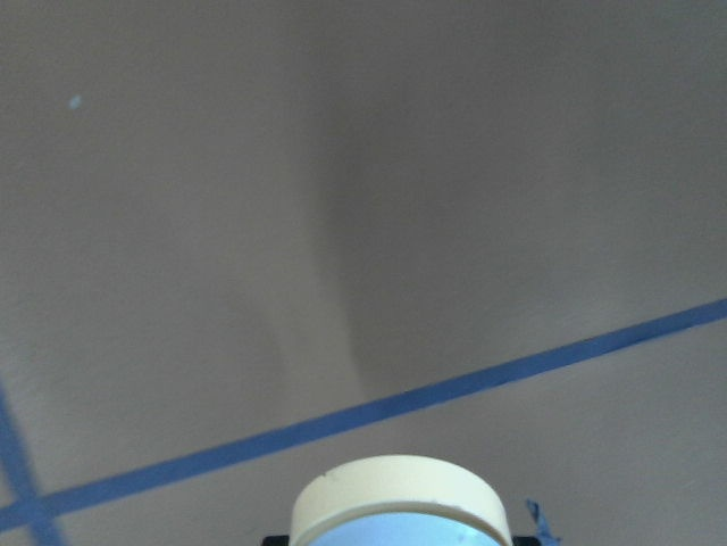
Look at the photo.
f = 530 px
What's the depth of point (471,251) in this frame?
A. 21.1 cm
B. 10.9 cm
A.
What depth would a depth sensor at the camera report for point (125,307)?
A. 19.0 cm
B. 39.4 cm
A.
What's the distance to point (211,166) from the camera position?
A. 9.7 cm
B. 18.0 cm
B.
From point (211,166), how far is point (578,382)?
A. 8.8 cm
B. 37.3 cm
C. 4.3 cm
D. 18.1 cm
D.
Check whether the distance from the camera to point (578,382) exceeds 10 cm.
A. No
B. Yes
B.
